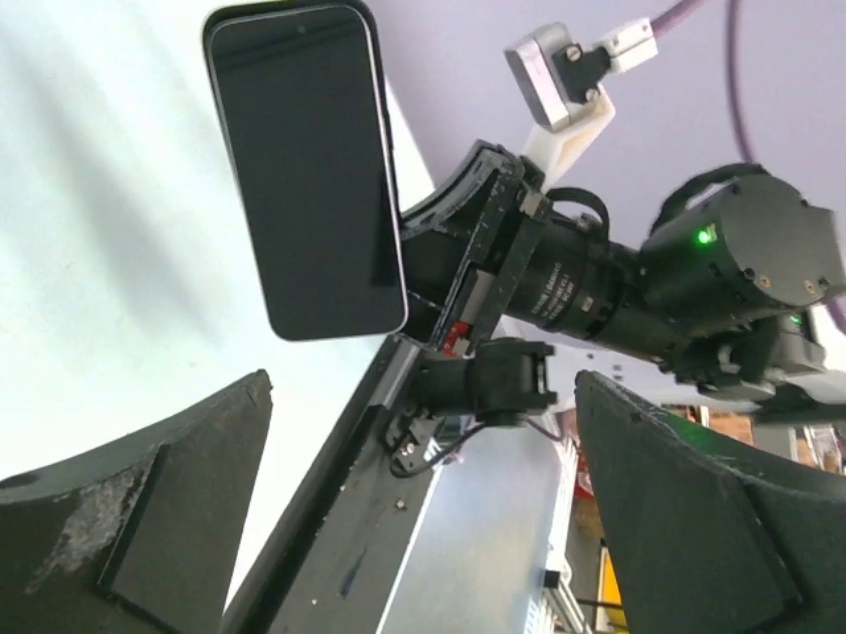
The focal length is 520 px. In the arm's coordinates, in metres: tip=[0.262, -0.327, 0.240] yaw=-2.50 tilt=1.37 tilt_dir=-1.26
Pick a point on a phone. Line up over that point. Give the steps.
Phone: at (295, 66)
Spot straight below the gripper: (46, 427)
Offset right in the picture ≈ -0.005 m (measured parallel to the ground, though from here the point appears right of the landing spot)
Offset up in the picture ≈ 0.141 m
Picture right, in the arm's axes = (cos(yaw), sin(yaw)) = (cos(-2.50), sin(-2.50)) = (-0.801, -0.598)
Picture up, in the arm's axes = (-sin(yaw), cos(yaw)) = (0.598, -0.801)
Move = offset right × picture right + offset up × picture up = -0.005 × (-0.801, -0.598) + 0.141 × (0.598, -0.801) = (0.088, -0.110) m
Target = tip + move = (0.262, -0.327) + (0.088, -0.110) = (0.350, -0.437) m
Distance to move = √(0.088² + (-0.110)²) = 0.141 m
Lined up to begin with (within 0.02 m)? 0.141 ≥ 0.02, so no
